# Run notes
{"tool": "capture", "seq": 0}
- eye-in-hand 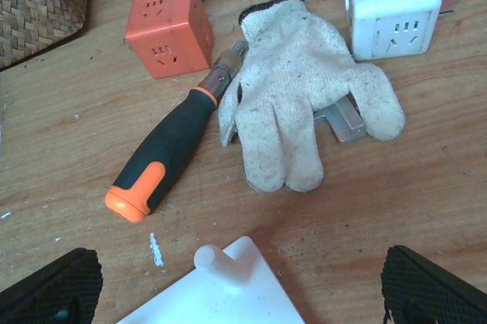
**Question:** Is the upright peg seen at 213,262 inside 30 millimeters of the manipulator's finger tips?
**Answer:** no

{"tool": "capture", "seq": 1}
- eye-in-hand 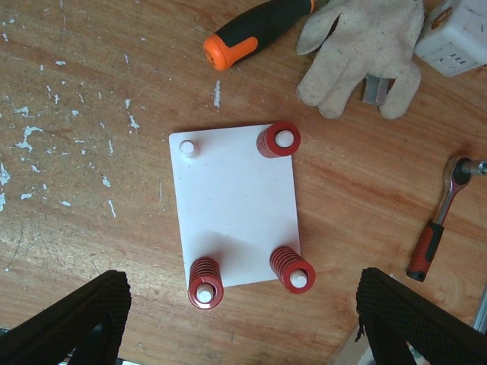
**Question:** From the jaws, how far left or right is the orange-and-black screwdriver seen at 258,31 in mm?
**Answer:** 11 millimeters right, approximately.

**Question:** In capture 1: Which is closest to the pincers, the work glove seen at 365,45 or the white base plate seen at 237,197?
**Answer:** The white base plate, it's closer.

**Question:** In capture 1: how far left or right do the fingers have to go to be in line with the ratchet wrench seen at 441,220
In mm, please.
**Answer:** Around 221 millimeters right.

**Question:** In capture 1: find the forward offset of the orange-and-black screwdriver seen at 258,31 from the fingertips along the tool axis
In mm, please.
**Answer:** Estimated 236 millimeters.

